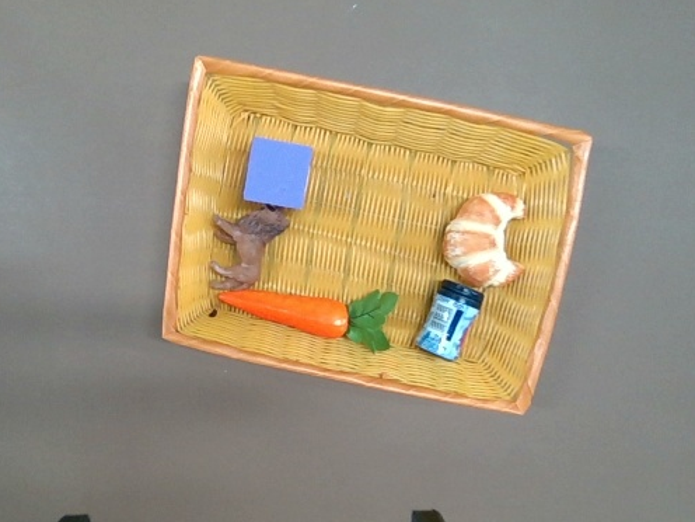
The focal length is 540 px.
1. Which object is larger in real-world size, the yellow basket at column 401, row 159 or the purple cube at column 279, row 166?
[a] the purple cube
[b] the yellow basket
b
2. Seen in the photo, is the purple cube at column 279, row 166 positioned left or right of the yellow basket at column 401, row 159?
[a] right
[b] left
b
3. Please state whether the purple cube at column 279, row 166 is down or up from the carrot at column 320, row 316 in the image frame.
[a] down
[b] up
b
